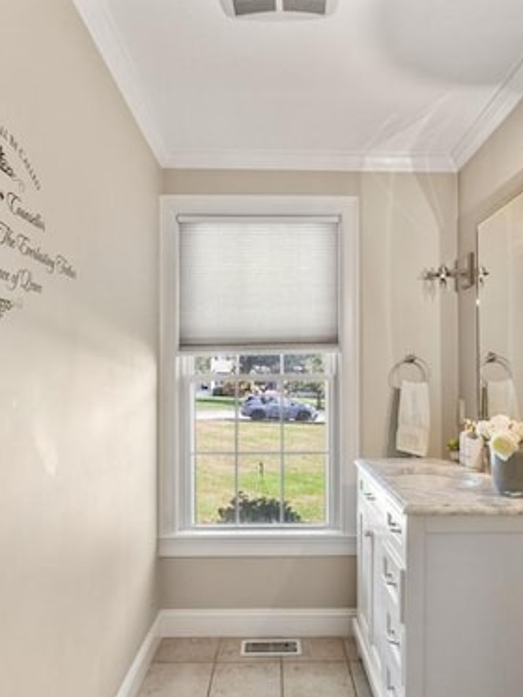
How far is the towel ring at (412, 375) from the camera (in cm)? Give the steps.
Edge pixels: (389, 374), (429, 374)
Actual span ≈ 21.5 cm
Span in the image = 429 - 389 = 40 px
Focal length ≈ 580 px
Depth = focal length · actual span / span in the image = 580 · 21.5 / 40 = 311.8 cm
